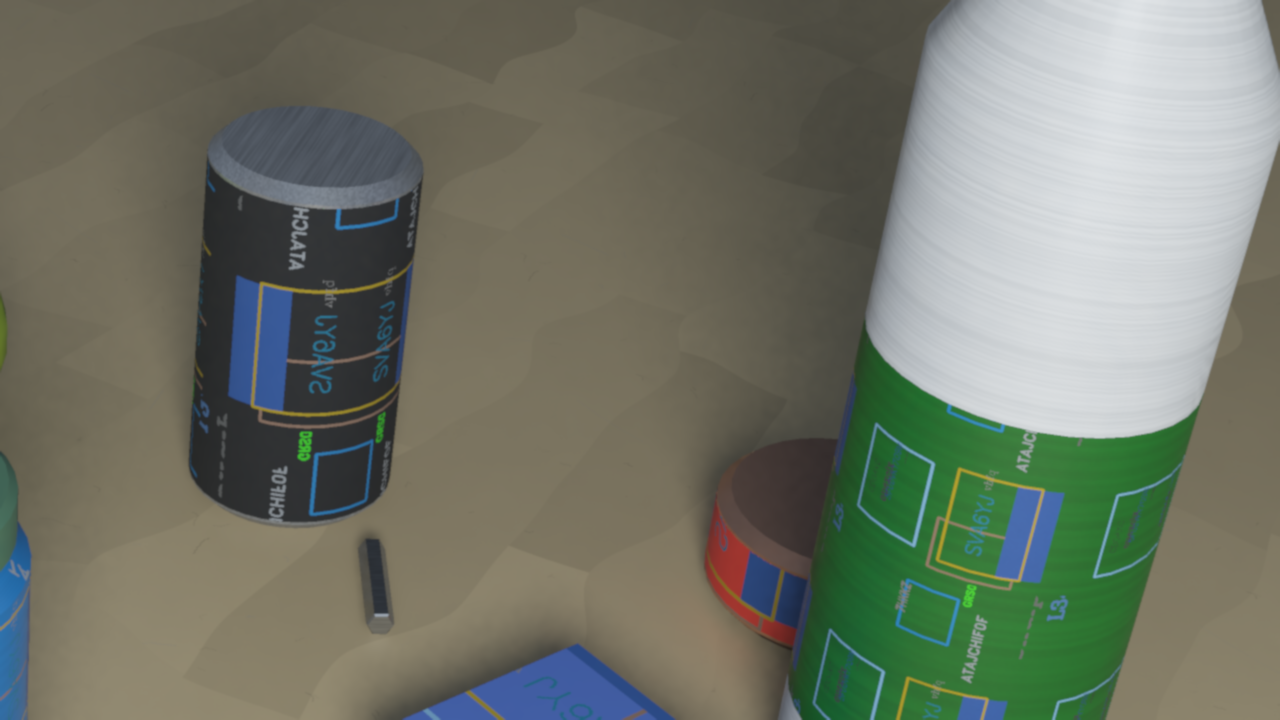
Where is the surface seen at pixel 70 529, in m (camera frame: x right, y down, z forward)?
(-0.179, 0.053, 0.753)

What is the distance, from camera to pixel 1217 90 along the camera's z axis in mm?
545

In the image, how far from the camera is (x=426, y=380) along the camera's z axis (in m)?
0.864

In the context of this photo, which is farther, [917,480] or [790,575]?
[790,575]

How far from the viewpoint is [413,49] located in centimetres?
112.7

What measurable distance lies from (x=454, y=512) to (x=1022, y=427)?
265 mm

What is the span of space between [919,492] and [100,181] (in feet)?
1.559

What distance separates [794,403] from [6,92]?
1.236ft

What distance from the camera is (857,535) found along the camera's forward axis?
0.619 metres

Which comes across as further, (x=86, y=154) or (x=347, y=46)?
(x=347, y=46)

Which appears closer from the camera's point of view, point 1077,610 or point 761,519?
point 1077,610

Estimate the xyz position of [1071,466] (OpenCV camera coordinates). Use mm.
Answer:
(105, 26, 583)

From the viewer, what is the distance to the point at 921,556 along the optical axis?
604 mm

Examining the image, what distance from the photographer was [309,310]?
727mm

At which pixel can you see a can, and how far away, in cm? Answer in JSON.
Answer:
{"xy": [302, 313], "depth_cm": 72.8}

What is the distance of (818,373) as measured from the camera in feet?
2.987

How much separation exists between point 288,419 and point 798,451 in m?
0.168

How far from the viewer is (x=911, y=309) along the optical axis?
23.07 inches
